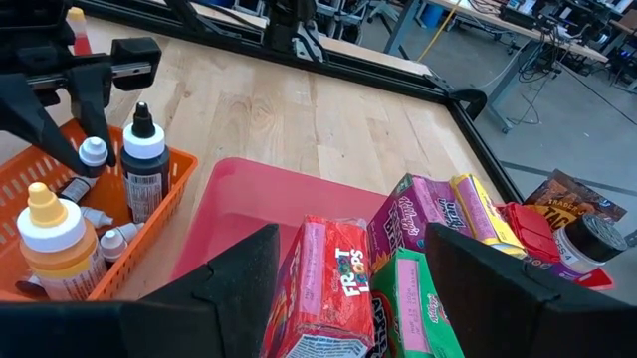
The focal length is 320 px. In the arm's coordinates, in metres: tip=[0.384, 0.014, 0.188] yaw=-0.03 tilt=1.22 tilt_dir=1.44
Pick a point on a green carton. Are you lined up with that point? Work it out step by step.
Green carton: pixel (414, 332)
Where the gripper would land, going straight down: (302, 324)
Offset right in the image ~ 0.060 m
Offset up in the image ~ 0.004 m
Image right, in the arm's axes = (cos(yaw), sin(yaw)) = (cos(-0.03), sin(-0.03)) = (1.000, -0.030)
Image up, in the arm's axes = (-sin(yaw), cos(yaw)) = (0.030, 1.000)
Move = offset right * image right + offset up * image up = 0.060 * (1.000, -0.030) + 0.004 * (0.030, 1.000) = (0.060, 0.002) m
New position = tip + move = (0.384, 0.014) + (0.060, 0.002) = (0.444, 0.016) m
Length of the move = sqrt(0.060**2 + 0.002**2) = 0.060 m
Lined up (within 0.02 m)? 0.060 >= 0.02, so no
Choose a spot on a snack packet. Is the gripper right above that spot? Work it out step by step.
Snack packet: pixel (562, 199)
Where the gripper would land, going straight down: (302, 324)
Offset right in the image ~ 0.287 m
Offset up in the image ~ 0.179 m
Image right, in the arm's axes = (cos(yaw), sin(yaw)) = (cos(-0.03), sin(-0.03)) = (1.000, -0.030)
Image up, in the arm's axes = (-sin(yaw), cos(yaw)) = (0.030, 1.000)
Move = offset right * image right + offset up * image up = 0.287 * (1.000, -0.030) + 0.179 * (0.030, 1.000) = (0.292, 0.170) m
New position = tip + move = (0.384, 0.014) + (0.292, 0.170) = (0.676, 0.184) m
Length of the move = sqrt(0.292**2 + 0.170**2) = 0.338 m
Lined up (within 0.02 m)? 0.338 >= 0.02, so no
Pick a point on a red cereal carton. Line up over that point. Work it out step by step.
Red cereal carton: pixel (319, 321)
Where the gripper would land, going straight down: (302, 324)
Offset right in the image ~ 0.008 m
Offset up in the image ~ 0.002 m
Image right, in the arm's axes = (cos(yaw), sin(yaw)) = (cos(-0.03), sin(-0.03)) = (1.000, -0.030)
Image up, in the arm's axes = (-sin(yaw), cos(yaw)) = (0.030, 1.000)
Move = offset right * image right + offset up * image up = 0.008 * (1.000, -0.030) + 0.002 * (0.030, 1.000) = (0.008, 0.002) m
New position = tip + move = (0.384, 0.014) + (0.008, 0.002) = (0.392, 0.016) m
Length of the move = sqrt(0.008**2 + 0.002**2) = 0.008 m
Already lined up (within 0.02 m)? 0.008 < 0.02, so yes
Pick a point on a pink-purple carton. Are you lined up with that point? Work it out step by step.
Pink-purple carton: pixel (421, 203)
Where the gripper would land, going straight down: (302, 324)
Offset right in the image ~ 0.084 m
Offset up in the image ~ 0.100 m
Image right, in the arm's axes = (cos(yaw), sin(yaw)) = (cos(-0.03), sin(-0.03)) = (1.000, -0.030)
Image up, in the arm's axes = (-sin(yaw), cos(yaw)) = (0.030, 1.000)
Move = offset right * image right + offset up * image up = 0.084 * (1.000, -0.030) + 0.100 * (0.030, 1.000) = (0.087, 0.097) m
New position = tip + move = (0.384, 0.014) + (0.087, 0.097) = (0.471, 0.111) m
Length of the move = sqrt(0.087**2 + 0.097**2) = 0.130 m
Lined up (within 0.02 m)? 0.130 >= 0.02, so no
